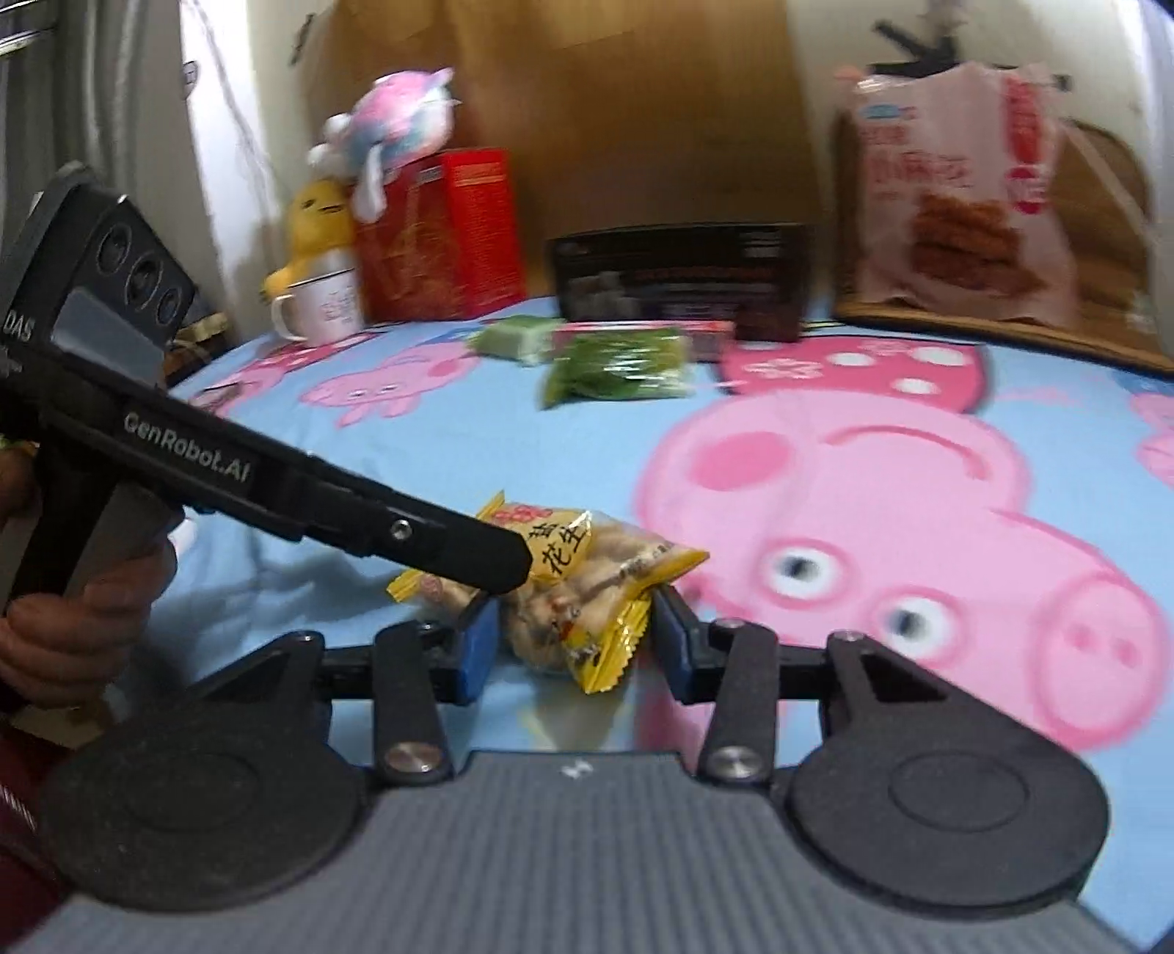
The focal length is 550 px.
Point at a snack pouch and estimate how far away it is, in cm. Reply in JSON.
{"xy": [580, 610], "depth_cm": 13.0}
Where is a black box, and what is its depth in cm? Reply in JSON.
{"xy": [748, 276], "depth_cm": 35.1}
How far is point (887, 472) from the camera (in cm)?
20.0
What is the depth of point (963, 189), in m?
0.320
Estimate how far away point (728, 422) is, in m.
0.259
